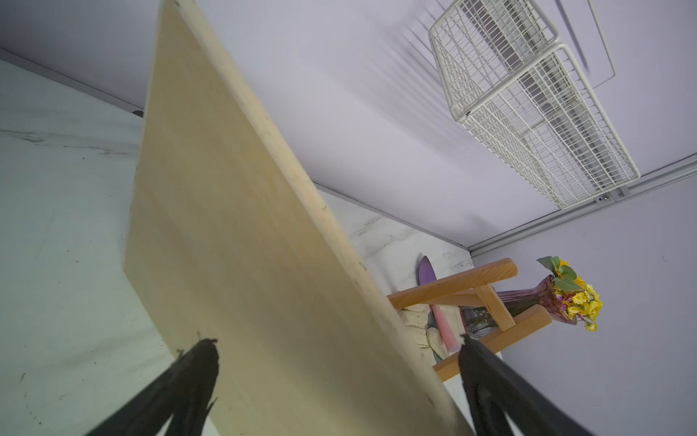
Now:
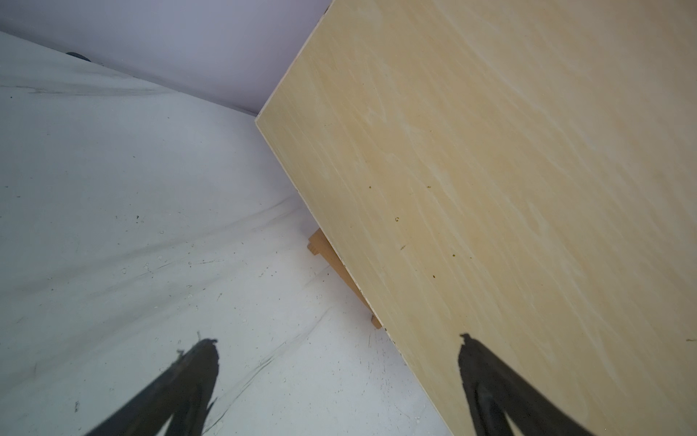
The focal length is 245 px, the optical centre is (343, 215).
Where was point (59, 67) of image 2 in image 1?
[127, 127]
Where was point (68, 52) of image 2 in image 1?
[134, 111]
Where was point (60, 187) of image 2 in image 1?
[115, 250]
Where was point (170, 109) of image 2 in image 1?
hidden
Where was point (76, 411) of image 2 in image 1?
out of view
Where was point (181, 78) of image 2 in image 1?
hidden
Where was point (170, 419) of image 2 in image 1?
on the gripper
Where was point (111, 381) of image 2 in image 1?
out of view
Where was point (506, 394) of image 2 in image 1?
on the gripper
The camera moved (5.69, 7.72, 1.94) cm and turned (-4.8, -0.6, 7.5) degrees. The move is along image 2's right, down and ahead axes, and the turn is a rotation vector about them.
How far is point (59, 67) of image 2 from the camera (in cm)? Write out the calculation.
Match in image 1: (127, 127)
Lens distortion: small, but non-square pixels can throw off triangulation
Estimated depth ~ 32.2 cm
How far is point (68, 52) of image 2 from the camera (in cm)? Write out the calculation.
Match in image 1: (134, 111)
Lens distortion: small, but non-square pixels can throw off triangulation
Estimated depth ~ 34.4 cm
